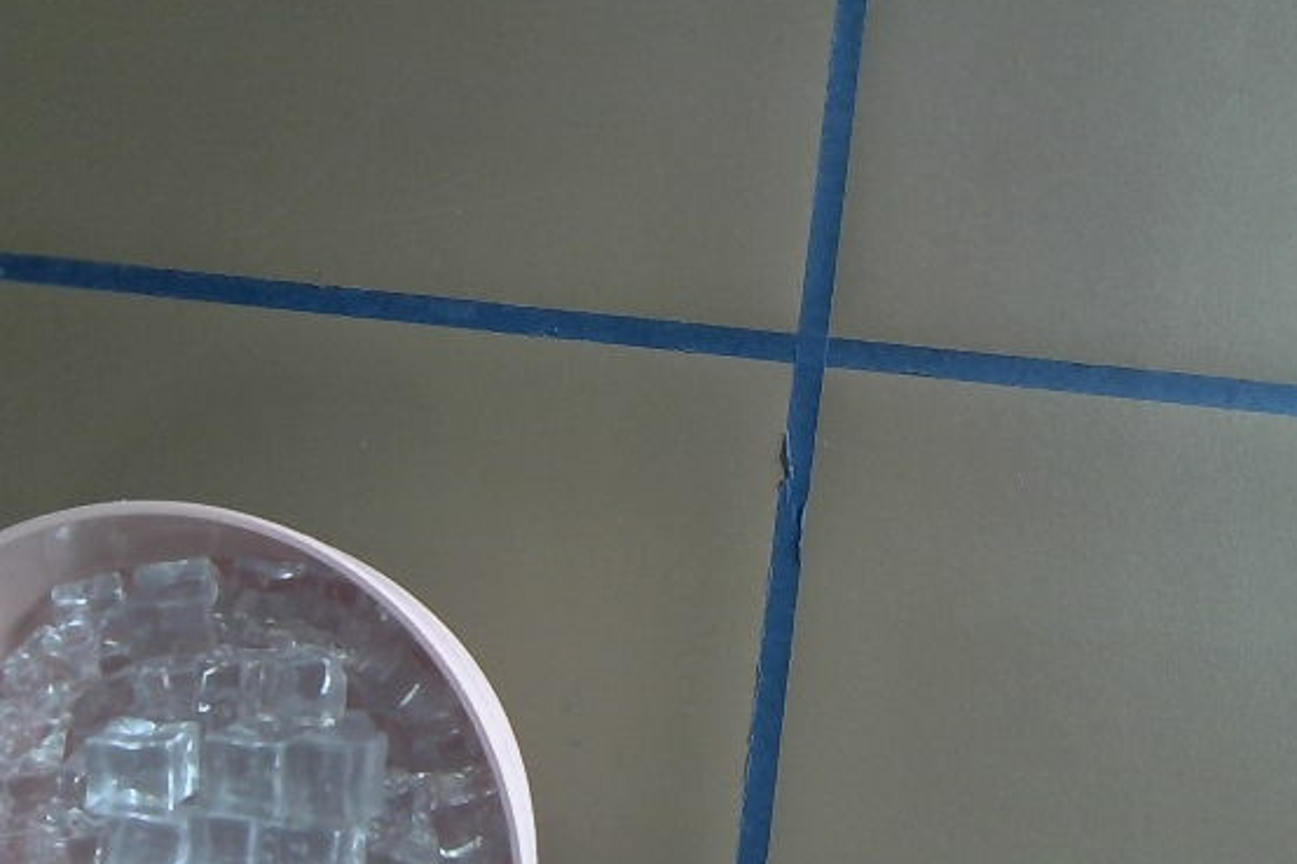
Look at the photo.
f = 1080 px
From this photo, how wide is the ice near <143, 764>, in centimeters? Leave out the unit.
3.2
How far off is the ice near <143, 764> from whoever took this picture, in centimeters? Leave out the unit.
31.1
